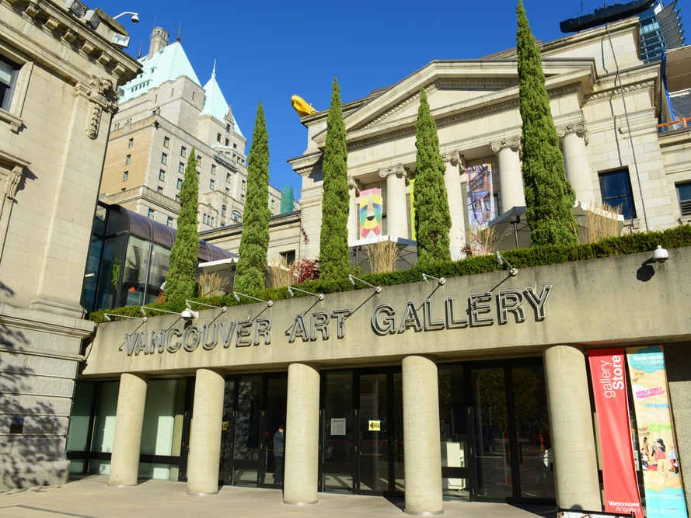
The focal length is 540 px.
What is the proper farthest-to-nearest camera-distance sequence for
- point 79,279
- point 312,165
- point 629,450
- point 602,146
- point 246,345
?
point 312,165
point 602,146
point 79,279
point 246,345
point 629,450

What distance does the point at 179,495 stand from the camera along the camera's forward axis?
50.5 feet

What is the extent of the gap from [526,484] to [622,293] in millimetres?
5587

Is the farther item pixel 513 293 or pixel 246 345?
pixel 246 345

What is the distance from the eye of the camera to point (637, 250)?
11443 mm

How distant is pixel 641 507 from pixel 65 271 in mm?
17804

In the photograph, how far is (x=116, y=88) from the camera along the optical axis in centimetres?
2177

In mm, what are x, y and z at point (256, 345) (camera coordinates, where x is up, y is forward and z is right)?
(-2469, 15462, -2512)

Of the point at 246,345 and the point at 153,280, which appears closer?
the point at 246,345

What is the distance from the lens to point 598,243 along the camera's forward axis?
38.7ft

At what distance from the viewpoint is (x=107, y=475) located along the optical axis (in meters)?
20.6

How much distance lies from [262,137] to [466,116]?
464 inches

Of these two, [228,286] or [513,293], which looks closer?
[513,293]

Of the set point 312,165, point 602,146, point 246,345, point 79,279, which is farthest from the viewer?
point 312,165

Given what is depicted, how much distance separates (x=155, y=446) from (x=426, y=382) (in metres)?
12.1

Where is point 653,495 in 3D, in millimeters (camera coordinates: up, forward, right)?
(-4717, 10679, 6127)

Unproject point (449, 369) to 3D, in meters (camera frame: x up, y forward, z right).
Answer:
(-3.07, 15.03, 2.90)

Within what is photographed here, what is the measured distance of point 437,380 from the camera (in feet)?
43.1

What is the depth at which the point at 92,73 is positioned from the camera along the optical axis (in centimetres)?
2037

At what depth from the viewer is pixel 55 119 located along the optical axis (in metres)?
19.1

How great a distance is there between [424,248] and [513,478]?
637 centimetres

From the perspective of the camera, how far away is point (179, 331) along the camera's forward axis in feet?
56.0

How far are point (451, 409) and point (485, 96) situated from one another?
16763 millimetres
